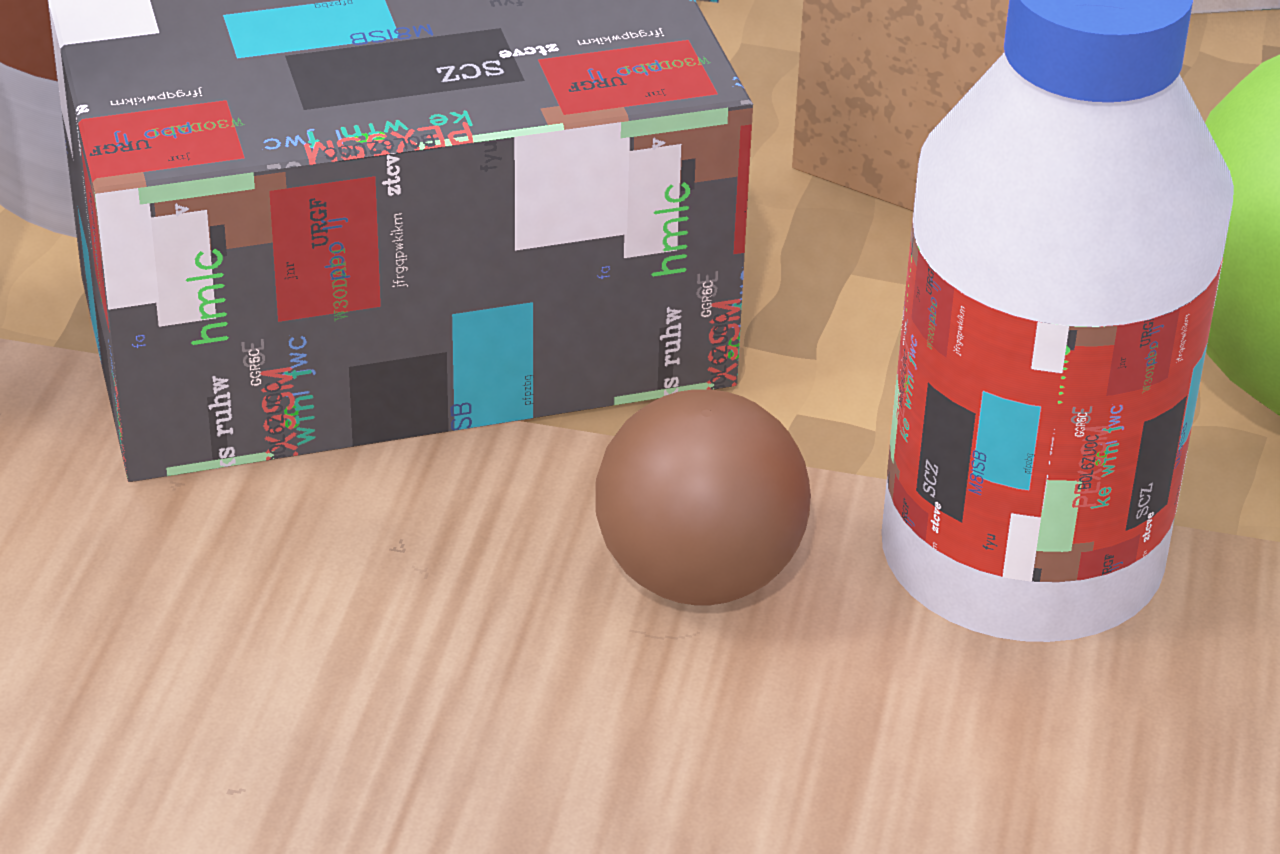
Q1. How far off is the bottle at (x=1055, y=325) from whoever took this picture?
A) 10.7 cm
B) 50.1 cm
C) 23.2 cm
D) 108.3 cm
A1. B) 50.1 cm

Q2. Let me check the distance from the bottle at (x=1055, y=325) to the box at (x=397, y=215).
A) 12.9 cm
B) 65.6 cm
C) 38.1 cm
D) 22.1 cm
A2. A) 12.9 cm

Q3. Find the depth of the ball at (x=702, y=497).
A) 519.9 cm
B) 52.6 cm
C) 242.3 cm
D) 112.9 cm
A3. B) 52.6 cm

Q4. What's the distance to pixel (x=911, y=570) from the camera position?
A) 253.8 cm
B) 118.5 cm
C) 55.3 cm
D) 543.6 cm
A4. C) 55.3 cm

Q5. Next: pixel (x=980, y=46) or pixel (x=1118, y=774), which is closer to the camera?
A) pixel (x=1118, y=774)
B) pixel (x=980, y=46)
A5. A) pixel (x=1118, y=774)

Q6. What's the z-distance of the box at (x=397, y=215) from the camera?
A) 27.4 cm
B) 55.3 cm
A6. B) 55.3 cm

